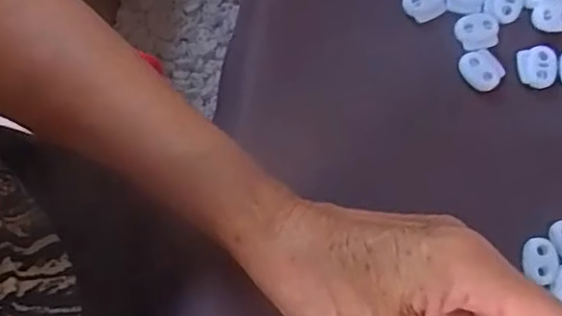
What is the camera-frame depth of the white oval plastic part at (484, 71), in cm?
30.6
